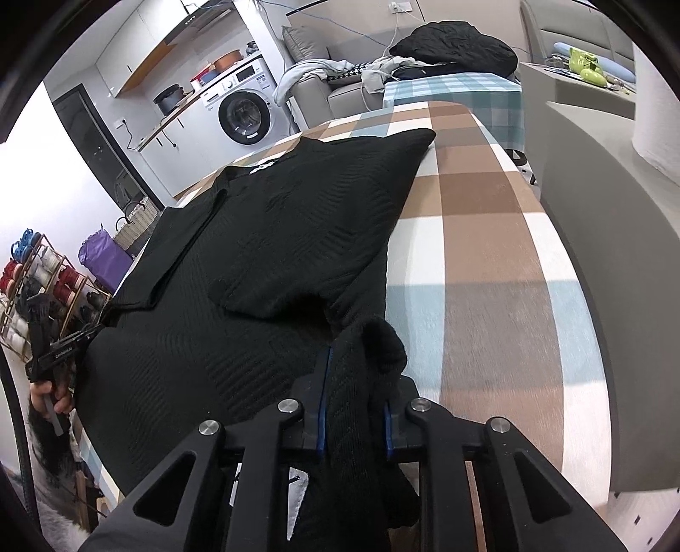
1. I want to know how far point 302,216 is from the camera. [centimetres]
It's 23.0 centimetres away.
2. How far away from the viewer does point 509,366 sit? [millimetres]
I'd estimate 114 millimetres.
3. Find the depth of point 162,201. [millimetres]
That's 2510 millimetres.
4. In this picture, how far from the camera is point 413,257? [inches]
7.1 inches or so.
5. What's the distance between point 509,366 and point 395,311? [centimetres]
roughly 7.6 centimetres
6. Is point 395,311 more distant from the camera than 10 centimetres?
yes
